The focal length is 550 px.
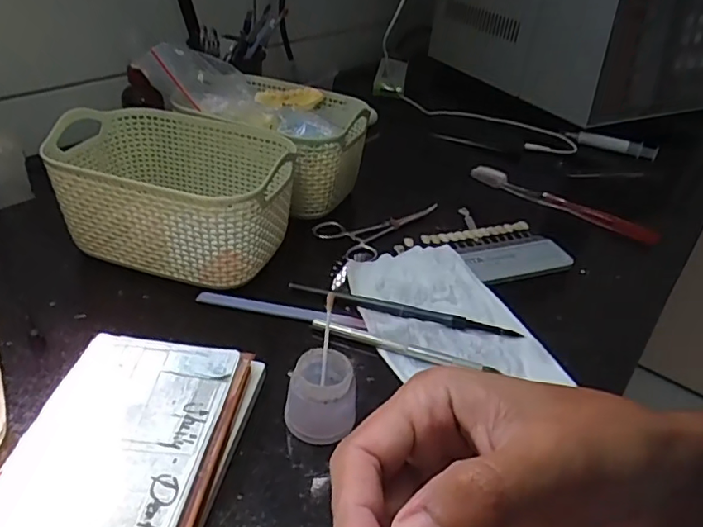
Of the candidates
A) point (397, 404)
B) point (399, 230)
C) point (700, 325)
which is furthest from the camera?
point (700, 325)

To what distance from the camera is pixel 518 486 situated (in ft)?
0.47

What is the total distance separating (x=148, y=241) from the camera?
0.38 m

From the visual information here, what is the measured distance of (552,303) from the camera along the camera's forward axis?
421mm

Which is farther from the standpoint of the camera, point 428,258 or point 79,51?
point 79,51

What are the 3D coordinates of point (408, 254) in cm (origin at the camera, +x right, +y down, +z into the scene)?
(4.5, -0.7, 43.6)

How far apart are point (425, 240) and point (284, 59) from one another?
51.4cm

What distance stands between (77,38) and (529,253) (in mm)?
497

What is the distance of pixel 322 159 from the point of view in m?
0.45

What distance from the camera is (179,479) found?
9.83 inches

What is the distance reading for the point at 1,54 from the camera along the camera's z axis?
551 millimetres

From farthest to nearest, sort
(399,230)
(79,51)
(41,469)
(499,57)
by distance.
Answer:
(499,57), (79,51), (399,230), (41,469)

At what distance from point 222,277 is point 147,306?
5.7 cm

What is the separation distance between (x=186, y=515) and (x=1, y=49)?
528mm

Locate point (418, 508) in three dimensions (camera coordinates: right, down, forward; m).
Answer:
(0.018, 0.065, 0.145)

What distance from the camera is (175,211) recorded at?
355 millimetres

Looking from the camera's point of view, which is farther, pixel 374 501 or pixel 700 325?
pixel 700 325

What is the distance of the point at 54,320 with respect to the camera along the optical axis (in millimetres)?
360

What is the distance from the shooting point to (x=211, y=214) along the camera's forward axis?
352mm

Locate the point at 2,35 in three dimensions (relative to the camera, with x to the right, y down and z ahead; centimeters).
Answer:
(-34.6, -22.6, 54.2)

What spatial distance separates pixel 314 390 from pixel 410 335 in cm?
10.8

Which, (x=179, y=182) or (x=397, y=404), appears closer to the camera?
(x=397, y=404)

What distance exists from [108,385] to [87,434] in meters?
0.03
